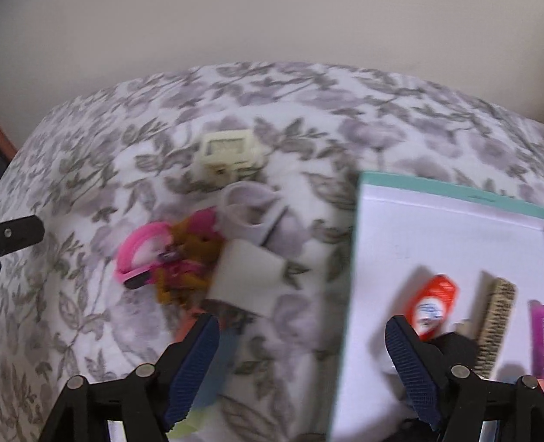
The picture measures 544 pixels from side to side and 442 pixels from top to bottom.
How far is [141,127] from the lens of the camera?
331 millimetres

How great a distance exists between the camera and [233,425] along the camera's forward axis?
5.67 inches

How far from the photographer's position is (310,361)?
0.161m

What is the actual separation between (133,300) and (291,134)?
0.720ft

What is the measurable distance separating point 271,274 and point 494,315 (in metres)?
0.168

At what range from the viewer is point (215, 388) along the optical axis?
0.150 meters

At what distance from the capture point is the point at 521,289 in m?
0.147

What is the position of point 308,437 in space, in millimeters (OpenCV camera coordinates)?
(21, 143, 133)

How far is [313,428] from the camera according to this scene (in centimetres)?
13.6

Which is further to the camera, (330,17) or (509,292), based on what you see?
(330,17)

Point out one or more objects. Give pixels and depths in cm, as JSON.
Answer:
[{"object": "teal-rimmed white tray", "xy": [459, 195], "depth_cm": 18.2}, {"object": "slim patterned bar", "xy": [496, 325], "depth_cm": 12.8}]

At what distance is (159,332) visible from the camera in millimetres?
186

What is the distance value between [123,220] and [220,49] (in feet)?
1.040

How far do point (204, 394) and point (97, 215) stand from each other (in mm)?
229

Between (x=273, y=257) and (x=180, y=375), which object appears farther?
(x=273, y=257)

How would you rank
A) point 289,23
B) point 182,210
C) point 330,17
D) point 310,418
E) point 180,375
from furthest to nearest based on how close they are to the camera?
1. point 289,23
2. point 330,17
3. point 182,210
4. point 310,418
5. point 180,375

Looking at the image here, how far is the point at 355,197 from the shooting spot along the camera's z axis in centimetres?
22.0

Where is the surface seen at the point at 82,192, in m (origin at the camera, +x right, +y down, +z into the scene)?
(-0.253, -0.044, 0.290)
